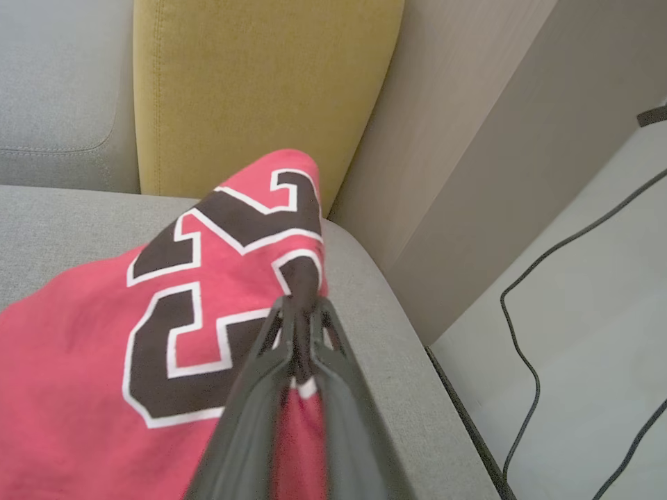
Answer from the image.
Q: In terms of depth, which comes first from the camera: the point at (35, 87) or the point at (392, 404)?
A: point at (392, 404)
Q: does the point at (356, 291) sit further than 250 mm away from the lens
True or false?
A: true
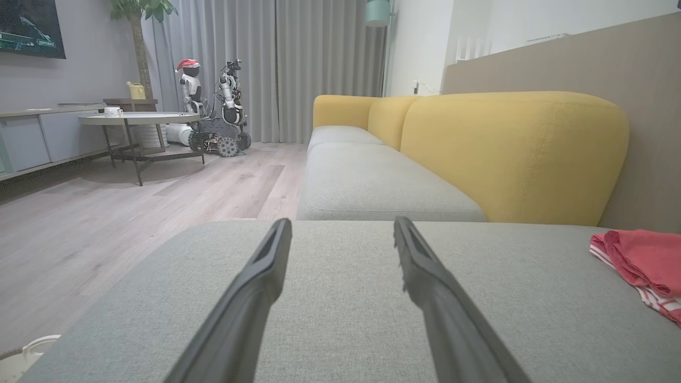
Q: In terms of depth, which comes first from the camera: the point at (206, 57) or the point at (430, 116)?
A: point at (430, 116)
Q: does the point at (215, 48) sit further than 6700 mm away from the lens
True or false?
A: false
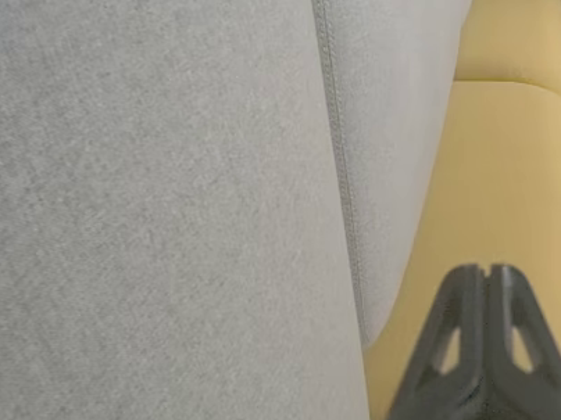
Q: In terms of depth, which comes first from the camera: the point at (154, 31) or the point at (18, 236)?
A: point at (18, 236)
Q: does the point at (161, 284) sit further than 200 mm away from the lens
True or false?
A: true
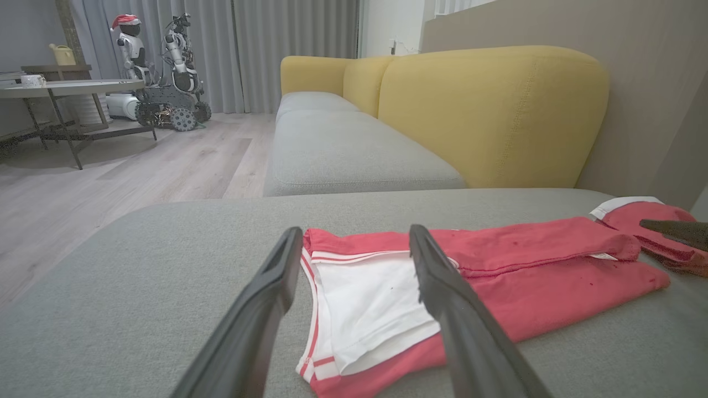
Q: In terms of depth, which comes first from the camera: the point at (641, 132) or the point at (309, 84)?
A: point at (641, 132)
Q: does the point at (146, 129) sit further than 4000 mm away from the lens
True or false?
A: false
